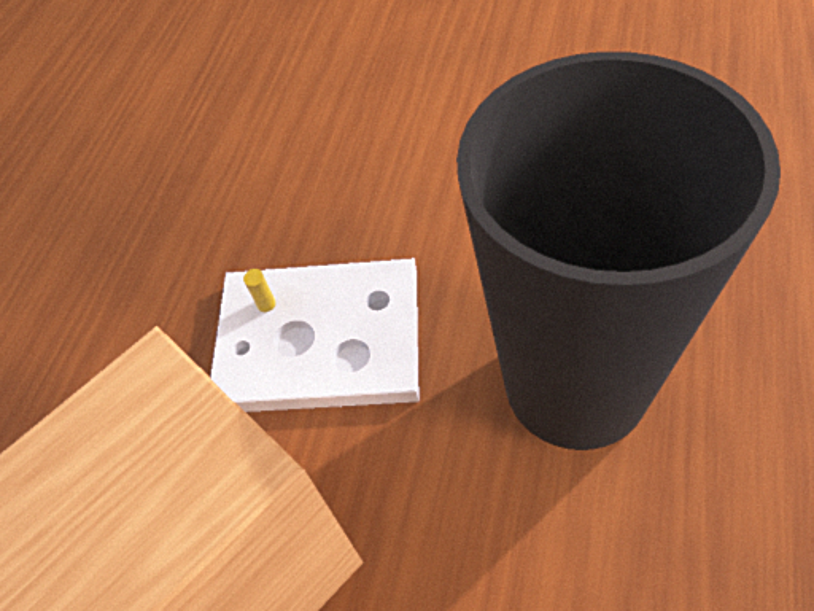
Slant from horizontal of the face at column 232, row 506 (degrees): 0
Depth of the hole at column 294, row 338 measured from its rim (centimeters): 0.5
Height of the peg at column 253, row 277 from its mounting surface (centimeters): 1.7
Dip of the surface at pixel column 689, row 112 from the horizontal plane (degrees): 85
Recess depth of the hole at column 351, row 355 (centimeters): 0.5
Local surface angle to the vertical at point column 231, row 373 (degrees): 90
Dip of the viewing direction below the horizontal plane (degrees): 57
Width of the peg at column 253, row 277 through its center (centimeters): 0.7
